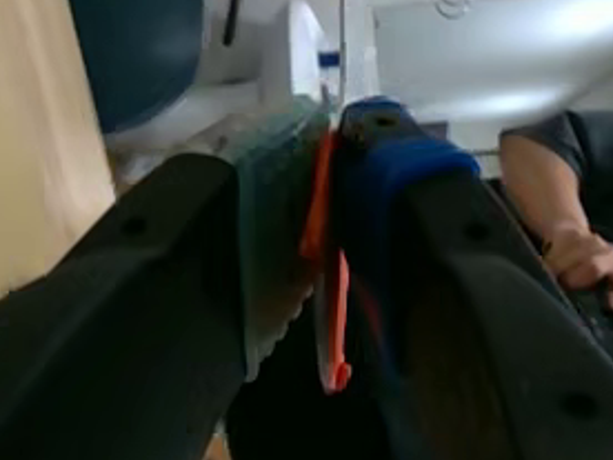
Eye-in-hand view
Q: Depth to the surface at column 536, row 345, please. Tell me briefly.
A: The surface at column 536, row 345 sits 0.073 m from the camera.
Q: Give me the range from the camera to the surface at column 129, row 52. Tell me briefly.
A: The camera sees the surface at column 129, row 52 at a depth of 0.616 m.
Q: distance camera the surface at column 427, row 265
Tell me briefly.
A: The surface at column 427, row 265 has a depth from the camera of 0.093 m.
